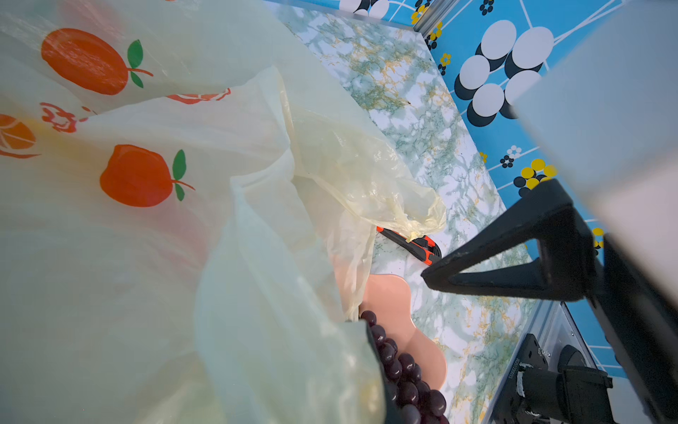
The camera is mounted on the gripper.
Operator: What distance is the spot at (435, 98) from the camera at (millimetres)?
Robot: ~586 mm
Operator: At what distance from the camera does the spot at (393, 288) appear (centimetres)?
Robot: ~27.4 cm
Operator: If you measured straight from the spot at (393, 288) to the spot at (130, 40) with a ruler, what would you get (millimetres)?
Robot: ~335 mm
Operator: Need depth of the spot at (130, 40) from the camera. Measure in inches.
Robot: ~7.9 in
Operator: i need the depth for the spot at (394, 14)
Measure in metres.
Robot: ~0.602 m
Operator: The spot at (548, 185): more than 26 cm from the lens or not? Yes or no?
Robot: no
